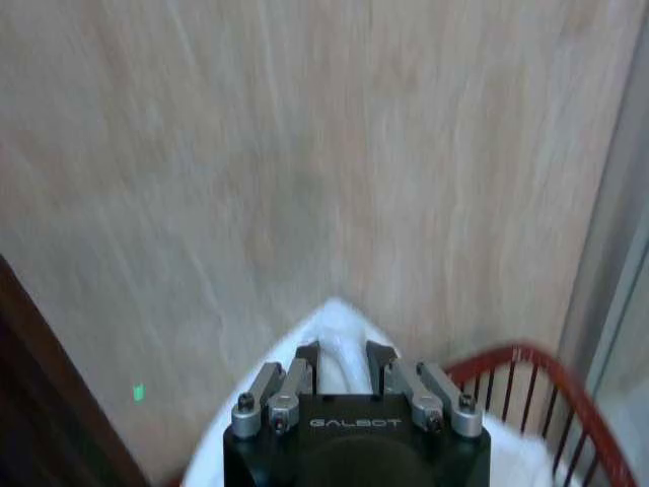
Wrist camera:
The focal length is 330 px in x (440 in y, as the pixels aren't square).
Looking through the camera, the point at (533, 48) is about 244 mm away.
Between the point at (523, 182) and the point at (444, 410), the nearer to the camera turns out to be the point at (444, 410).
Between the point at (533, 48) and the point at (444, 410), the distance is 221 mm.
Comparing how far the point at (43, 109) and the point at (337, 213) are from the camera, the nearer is the point at (43, 109).
